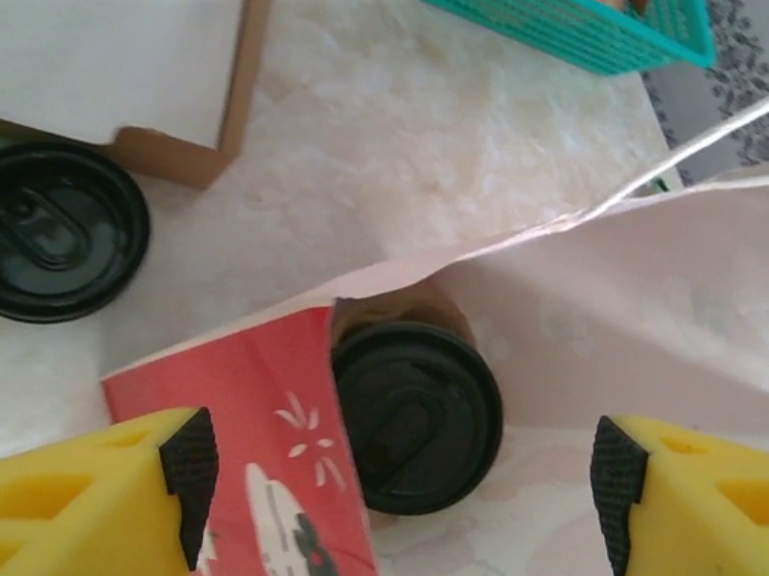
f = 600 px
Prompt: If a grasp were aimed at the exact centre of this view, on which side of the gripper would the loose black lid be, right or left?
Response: left

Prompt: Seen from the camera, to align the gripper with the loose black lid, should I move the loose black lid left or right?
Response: right

